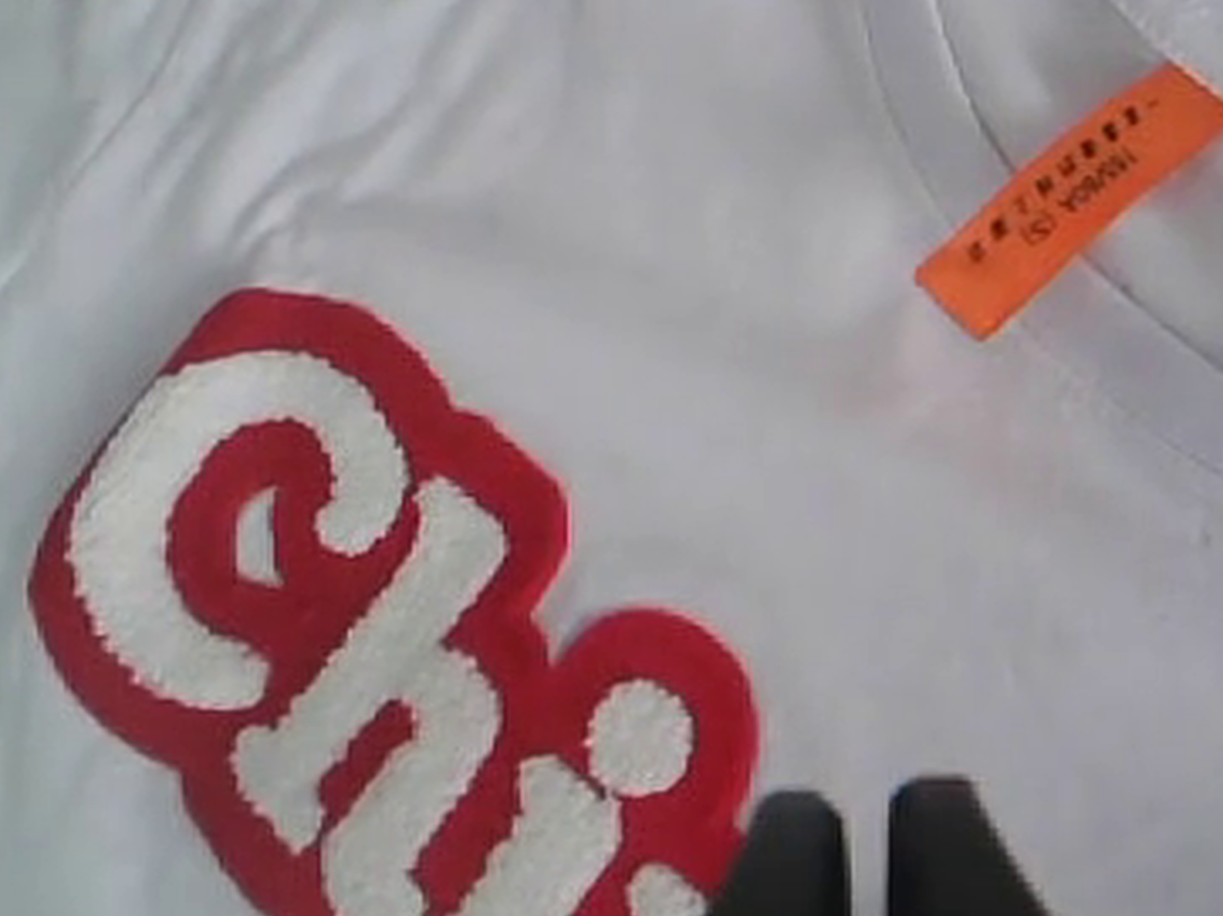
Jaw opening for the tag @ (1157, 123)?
0.6 inches.
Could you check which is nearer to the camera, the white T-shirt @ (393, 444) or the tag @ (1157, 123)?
The tag.
